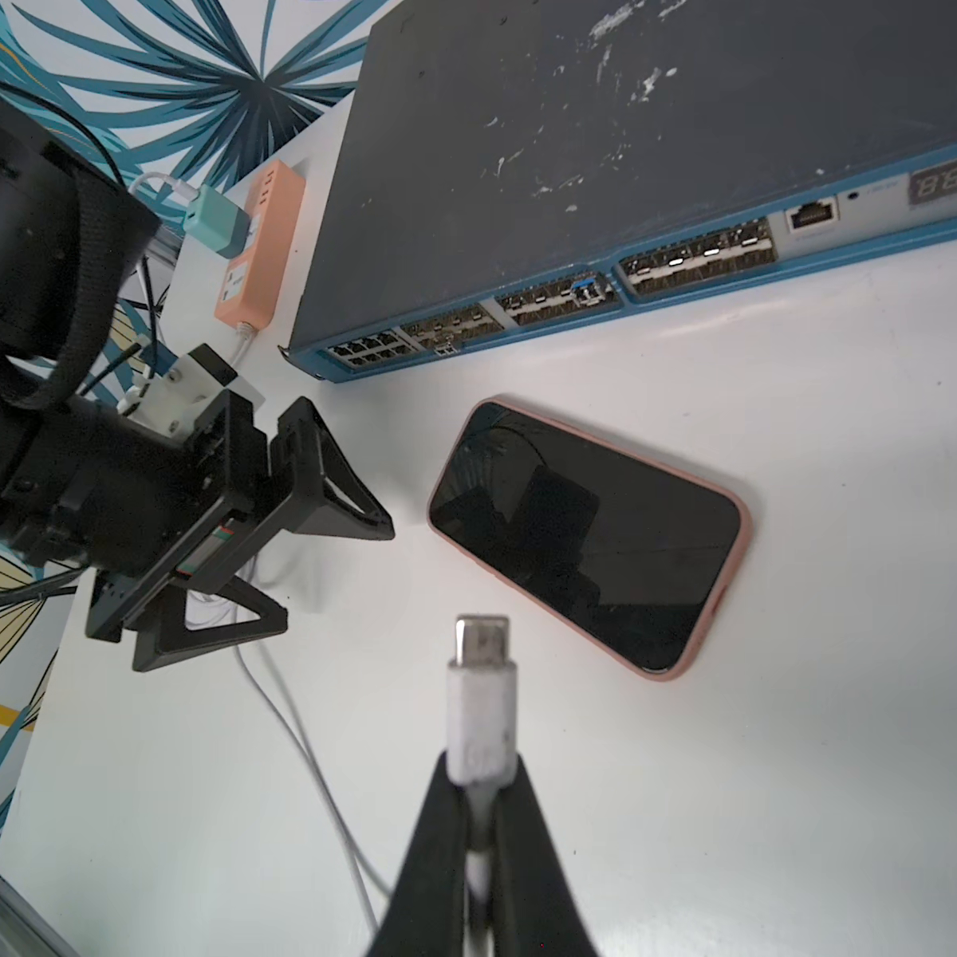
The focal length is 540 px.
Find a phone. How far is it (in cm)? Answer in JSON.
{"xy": [609, 533], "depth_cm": 23.3}
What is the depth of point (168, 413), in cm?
20.8
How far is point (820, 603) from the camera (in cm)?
18.4
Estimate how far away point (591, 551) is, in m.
0.236
